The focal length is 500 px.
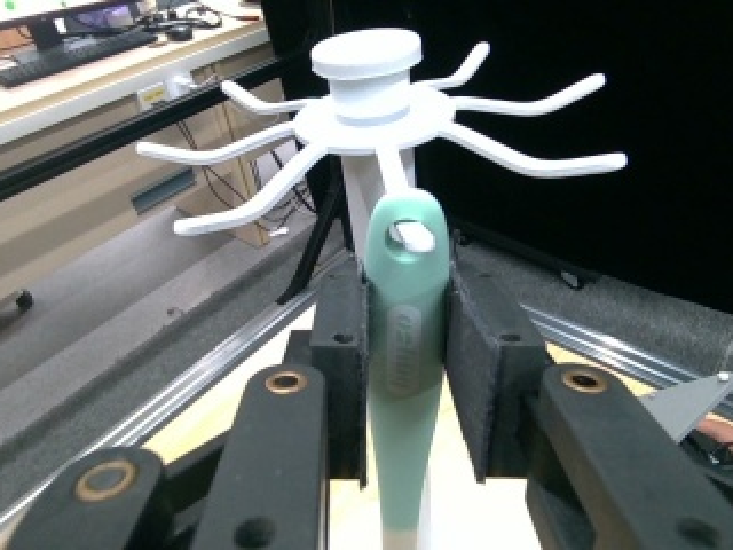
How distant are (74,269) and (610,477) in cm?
212.4

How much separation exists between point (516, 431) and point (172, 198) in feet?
5.21

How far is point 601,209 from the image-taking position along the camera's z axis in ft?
4.26

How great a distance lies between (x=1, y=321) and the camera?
1657mm

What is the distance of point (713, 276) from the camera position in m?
1.23

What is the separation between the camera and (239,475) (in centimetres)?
5.5

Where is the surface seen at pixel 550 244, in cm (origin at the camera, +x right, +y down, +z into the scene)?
(53.9, -9.1, 146.8)

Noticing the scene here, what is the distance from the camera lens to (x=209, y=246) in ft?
6.16

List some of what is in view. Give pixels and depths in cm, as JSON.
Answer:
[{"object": "mint-green utensil handle", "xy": [404, 333], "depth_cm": 11.3}]

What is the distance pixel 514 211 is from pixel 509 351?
147.4 centimetres

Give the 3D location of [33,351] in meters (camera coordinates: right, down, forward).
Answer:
(-1.047, 0.241, 1.526)

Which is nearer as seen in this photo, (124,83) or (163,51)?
(124,83)

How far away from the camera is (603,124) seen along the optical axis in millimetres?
1154

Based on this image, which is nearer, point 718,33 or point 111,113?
point 718,33

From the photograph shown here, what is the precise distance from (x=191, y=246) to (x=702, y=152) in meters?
1.62

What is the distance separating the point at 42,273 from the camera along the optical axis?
1.29 metres

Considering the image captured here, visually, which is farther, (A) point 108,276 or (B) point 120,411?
(A) point 108,276

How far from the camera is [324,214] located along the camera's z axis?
1541 mm
